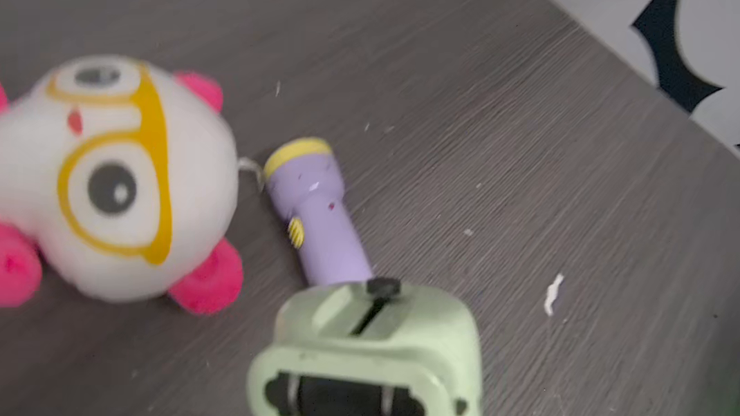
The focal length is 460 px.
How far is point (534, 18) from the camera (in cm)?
48.6
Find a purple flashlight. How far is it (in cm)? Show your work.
Location: (306, 186)
Edges: (288, 227), (343, 205)
Size in the image = √((343 - 288)² + (227 - 205)²) = 59 px
Physical size ≈ 3.6 cm
Depth = focal length × physical size / size in the image = 460 × 3.6 / 59 = 28.1 cm
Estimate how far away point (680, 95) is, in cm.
53.5
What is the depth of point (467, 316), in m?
0.07
